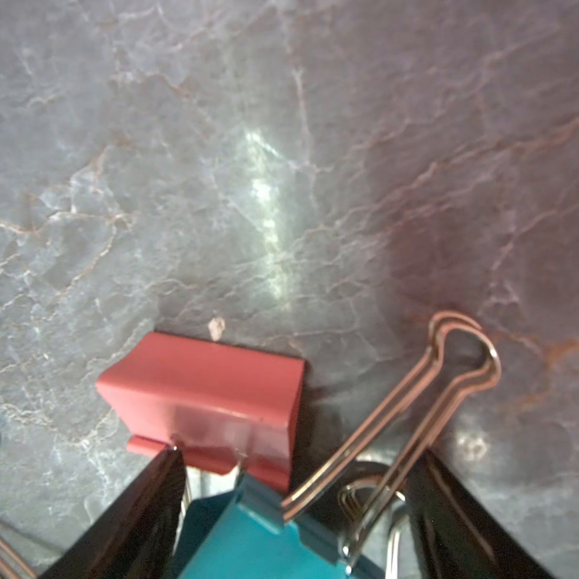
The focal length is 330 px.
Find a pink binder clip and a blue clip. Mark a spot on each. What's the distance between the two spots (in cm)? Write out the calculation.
Pink binder clip: pixel (206, 396), depth ≈ 8.2 cm
Blue clip: pixel (251, 544), depth ≈ 8.0 cm
Offset across the image ≈ 3.6 cm
Depth offset = 8.2 - 8.0 = 0.2 cm
Total distance = √(offset across the image² + depth offset²) = √(3.6² + 0.2²) = 3.6 cm
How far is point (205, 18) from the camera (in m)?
0.084
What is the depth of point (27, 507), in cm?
13.4
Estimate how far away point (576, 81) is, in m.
0.071
